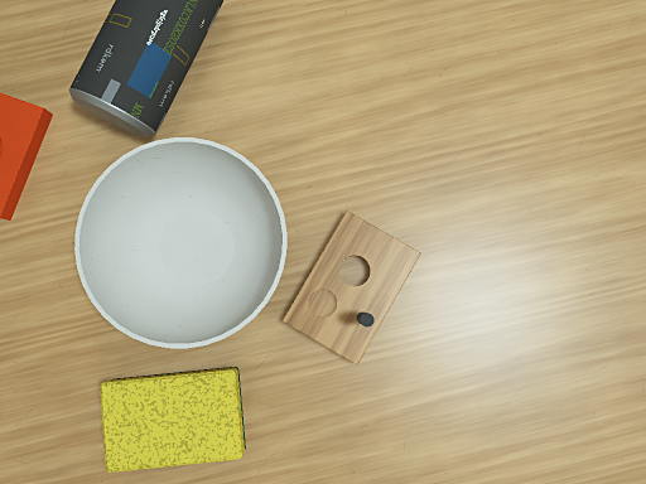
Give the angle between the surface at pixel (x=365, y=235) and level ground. 0 degrees.
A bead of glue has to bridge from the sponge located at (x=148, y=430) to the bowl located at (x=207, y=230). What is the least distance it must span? 2.8 cm.
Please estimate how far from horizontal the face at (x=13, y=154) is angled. 0 degrees.
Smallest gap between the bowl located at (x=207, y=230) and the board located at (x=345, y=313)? 2.6 cm.
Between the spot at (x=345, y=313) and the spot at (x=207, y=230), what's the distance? 12.1 cm.
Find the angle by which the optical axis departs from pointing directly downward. 5 degrees.
